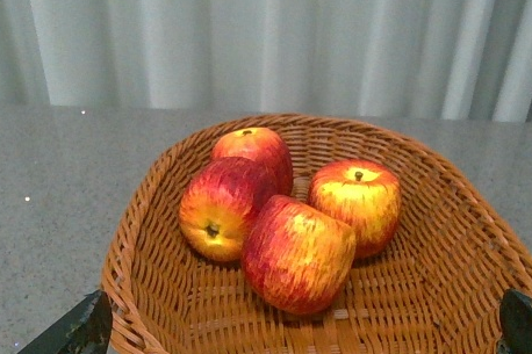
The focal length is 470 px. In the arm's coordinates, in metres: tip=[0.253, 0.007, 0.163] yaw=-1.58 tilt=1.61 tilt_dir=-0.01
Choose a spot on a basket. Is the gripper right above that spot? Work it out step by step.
Basket: pixel (175, 332)
Where the gripper would land: below the picture
Gap right in the picture ≈ -0.051 m
Gap up in the picture ≈ 0.119 m
Picture right, in the arm's axes = (cos(yaw), sin(yaw)) = (cos(-1.58), sin(-1.58)) = (-0.009, -1.000)
Picture up, in the arm's axes = (-sin(yaw), cos(yaw)) = (1.000, -0.009)
Move = gap right · picture right + gap up · picture up = -0.051 · (-0.009, -1.000) + 0.119 · (1.000, -0.009) = (0.119, 0.050) m
Goal = tip + move = (0.253, 0.007) + (0.119, 0.050) = (0.372, 0.057) m
Length of the move = √(0.119² + 0.050²) = 0.129 m
Lined up (within 0.02 m)? 0.129 ≥ 0.02, so no
